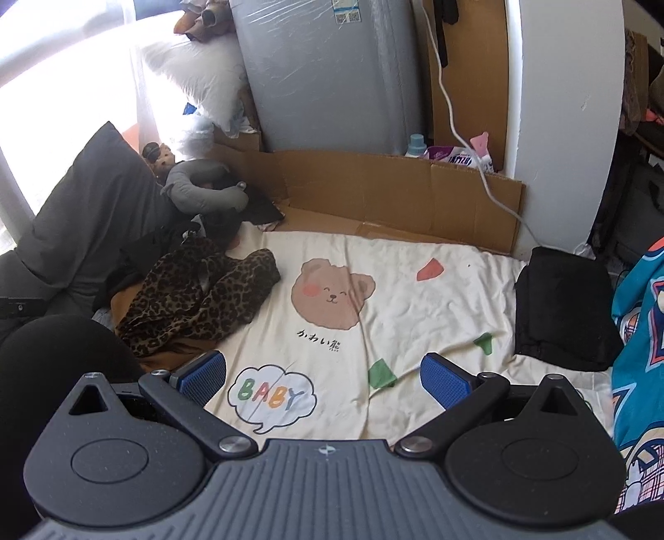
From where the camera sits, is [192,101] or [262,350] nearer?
[262,350]

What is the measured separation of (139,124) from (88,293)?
0.583m

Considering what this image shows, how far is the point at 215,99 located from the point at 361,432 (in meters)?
0.965

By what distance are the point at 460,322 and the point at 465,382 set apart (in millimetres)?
556

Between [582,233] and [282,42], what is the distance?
92.5 cm

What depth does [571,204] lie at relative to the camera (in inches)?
21.05

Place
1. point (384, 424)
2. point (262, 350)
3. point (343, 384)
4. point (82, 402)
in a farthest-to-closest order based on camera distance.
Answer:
point (262, 350)
point (343, 384)
point (384, 424)
point (82, 402)

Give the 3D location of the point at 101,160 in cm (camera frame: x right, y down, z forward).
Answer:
(-68.7, -37.1, 68.8)

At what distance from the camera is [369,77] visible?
65.4 cm

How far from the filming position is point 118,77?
2.190 feet

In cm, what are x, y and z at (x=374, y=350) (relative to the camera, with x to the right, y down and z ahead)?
(8.8, 13.3, 59.8)

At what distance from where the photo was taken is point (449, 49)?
2.141 feet

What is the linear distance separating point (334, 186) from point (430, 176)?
31.0 centimetres

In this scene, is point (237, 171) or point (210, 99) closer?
point (210, 99)

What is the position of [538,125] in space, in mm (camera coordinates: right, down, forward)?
(431, -326, 468)

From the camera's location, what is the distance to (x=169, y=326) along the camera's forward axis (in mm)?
630

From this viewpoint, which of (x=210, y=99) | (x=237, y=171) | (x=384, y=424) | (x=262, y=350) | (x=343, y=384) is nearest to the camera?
(x=384, y=424)

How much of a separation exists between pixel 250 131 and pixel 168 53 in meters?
0.436

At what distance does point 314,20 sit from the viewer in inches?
22.48

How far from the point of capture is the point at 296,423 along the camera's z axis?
0.510 meters

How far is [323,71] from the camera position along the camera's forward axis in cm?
68.1

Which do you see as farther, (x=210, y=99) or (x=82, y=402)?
(x=210, y=99)

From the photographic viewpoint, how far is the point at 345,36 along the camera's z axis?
0.586 m
